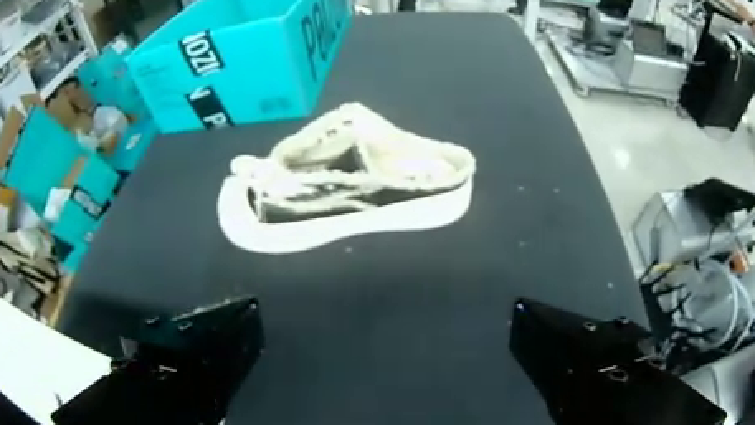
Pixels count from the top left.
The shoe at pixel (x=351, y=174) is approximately 122 millimeters in width.
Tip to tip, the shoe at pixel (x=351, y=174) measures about 257 millimeters.
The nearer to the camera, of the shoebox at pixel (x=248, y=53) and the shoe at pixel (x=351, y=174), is the shoe.
